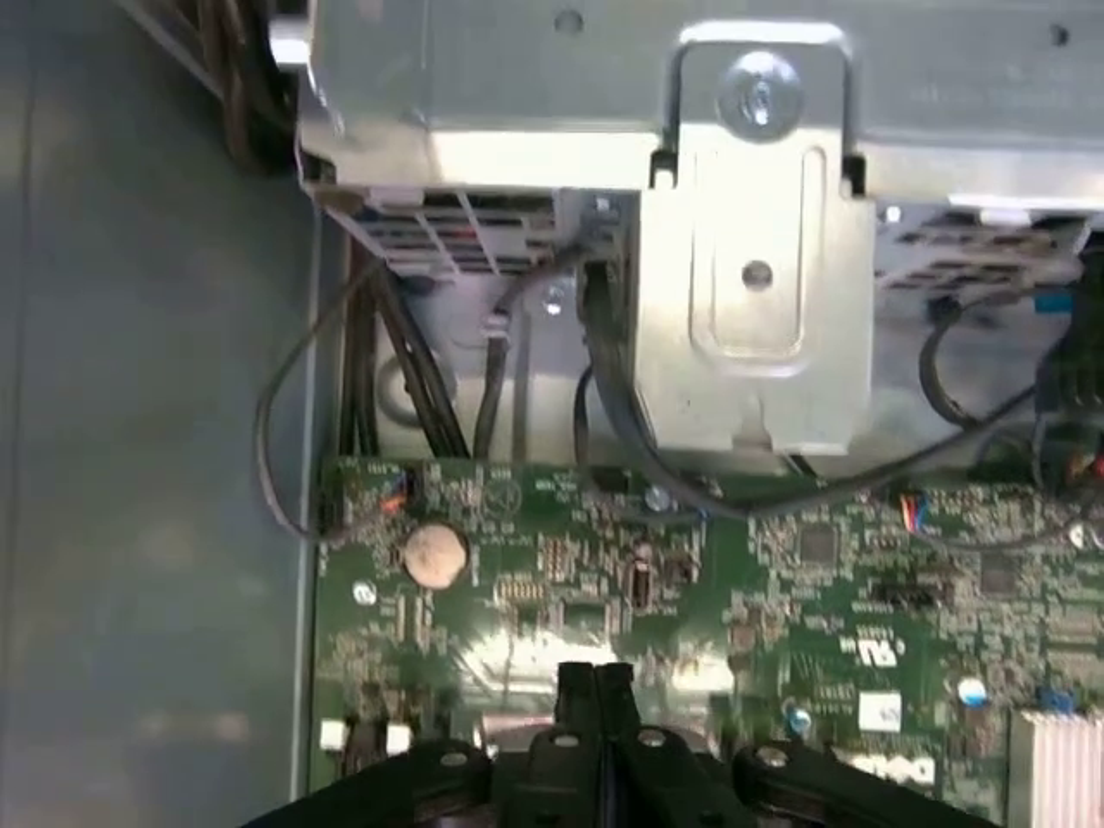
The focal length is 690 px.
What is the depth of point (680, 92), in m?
0.141
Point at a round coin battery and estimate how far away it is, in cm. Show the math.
Location: (433, 552)
Opposite edges: (411, 577), (456, 532)
Size in pixels = sqrt((456 - 411)^2 + (577 - 532)^2) = 64 px
True size ≈ 2.0 cm
Distance = focal length * true size / size in pixels = 690 * 2.0 / 64 = 21.6 cm
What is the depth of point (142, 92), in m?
0.126
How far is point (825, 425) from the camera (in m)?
0.139
